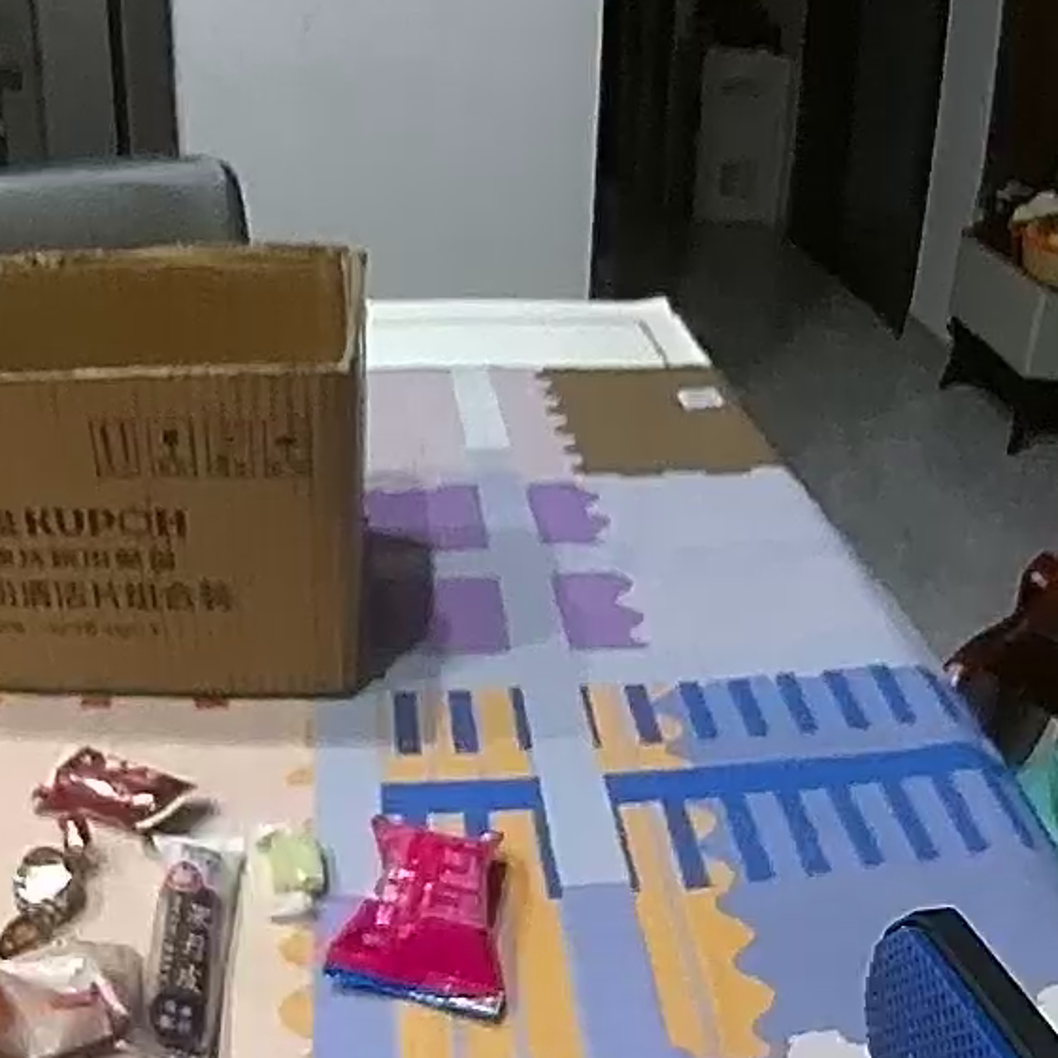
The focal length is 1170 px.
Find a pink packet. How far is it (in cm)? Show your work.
Location: (423, 915)
Edges: (408, 1003), (450, 832)
Apparent size = sqrt((450 - 408)^2 + (1003 - 832)^2) = 176 px
Actual size: about 5.8 cm
Distance = focal length * actual size / apparent size = 1170 * 5.8 / 176 = 38.6 cm
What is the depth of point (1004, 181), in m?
2.316
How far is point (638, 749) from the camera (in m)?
0.461
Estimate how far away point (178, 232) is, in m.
0.912
